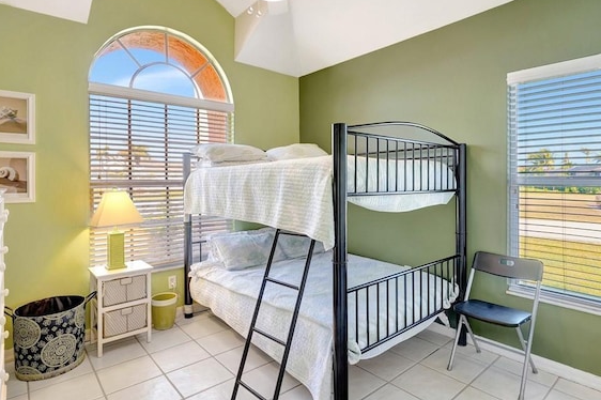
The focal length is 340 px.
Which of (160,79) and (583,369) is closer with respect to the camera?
(583,369)

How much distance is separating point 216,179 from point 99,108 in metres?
1.29

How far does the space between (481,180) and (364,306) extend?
1371 millimetres

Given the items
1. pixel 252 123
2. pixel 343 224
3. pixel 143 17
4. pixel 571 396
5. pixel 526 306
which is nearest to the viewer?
pixel 343 224

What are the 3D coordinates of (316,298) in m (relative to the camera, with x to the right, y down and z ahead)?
(0.10, 0.64, 2.19)

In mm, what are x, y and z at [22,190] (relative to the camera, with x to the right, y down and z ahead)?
(-2061, -67, 2574)

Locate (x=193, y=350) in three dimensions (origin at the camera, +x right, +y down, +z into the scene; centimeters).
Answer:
(-84, 118, 268)

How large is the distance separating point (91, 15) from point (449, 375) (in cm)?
387

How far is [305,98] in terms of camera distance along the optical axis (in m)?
4.14

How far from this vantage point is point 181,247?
341cm

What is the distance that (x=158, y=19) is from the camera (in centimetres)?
314

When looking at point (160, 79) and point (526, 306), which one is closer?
point (526, 306)

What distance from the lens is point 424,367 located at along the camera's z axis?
93.8 inches

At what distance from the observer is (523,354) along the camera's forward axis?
2.39m

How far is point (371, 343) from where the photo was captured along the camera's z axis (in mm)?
1929

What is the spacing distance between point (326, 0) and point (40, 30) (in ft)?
7.44

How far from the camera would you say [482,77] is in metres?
2.56

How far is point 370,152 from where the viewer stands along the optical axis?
3342 mm

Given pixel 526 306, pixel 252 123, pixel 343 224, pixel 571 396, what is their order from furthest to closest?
pixel 252 123 > pixel 526 306 > pixel 571 396 > pixel 343 224

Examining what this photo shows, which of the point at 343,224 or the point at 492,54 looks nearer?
the point at 343,224

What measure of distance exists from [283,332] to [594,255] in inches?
81.3

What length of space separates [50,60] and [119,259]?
5.33ft

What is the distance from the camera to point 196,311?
11.1ft
